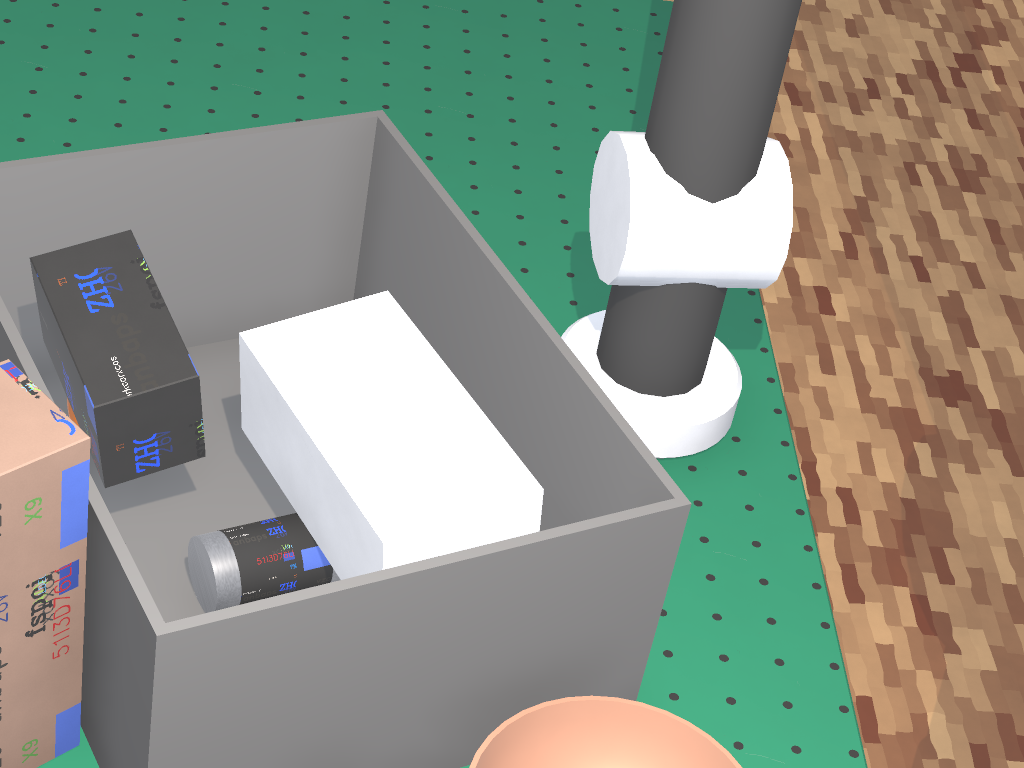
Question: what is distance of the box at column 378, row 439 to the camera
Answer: 46 in

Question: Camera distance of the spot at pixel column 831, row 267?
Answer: 120 in

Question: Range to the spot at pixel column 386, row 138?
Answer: 53 in

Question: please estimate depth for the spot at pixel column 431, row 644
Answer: 43 in

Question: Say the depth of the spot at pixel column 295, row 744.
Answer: 43 in

